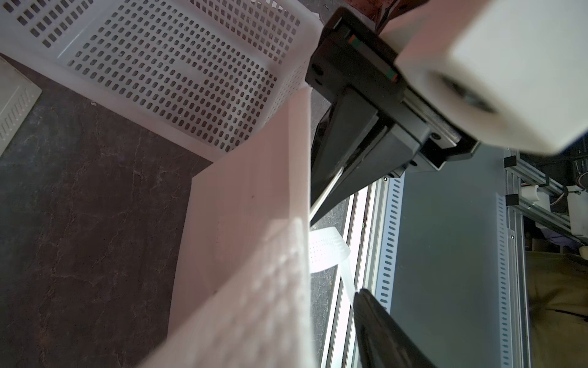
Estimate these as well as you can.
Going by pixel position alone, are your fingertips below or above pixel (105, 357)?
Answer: In the camera image, the fingertips are above pixel (105, 357).
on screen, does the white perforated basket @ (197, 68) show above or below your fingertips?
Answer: The white perforated basket @ (197, 68) appears above the fingertips in the picture.
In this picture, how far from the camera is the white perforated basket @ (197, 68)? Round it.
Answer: It's about 34 centimetres away.
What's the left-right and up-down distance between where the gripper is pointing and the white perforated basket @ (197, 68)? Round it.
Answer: Adjust 16 centimetres to the left and 9 centimetres up.
